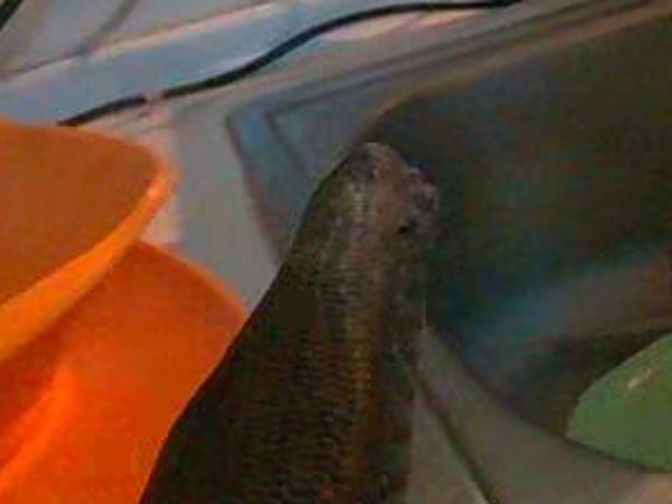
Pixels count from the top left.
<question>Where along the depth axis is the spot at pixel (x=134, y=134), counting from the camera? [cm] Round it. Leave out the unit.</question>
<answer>49</answer>
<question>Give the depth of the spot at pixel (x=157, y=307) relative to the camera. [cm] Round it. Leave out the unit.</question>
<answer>30</answer>
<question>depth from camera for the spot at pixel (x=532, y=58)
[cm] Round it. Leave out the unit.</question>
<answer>48</answer>
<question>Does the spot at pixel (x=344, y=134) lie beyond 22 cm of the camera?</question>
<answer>yes</answer>
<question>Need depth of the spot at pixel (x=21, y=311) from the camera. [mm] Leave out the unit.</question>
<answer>194</answer>
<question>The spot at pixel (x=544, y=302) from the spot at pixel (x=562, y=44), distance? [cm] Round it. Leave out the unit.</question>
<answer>14</answer>
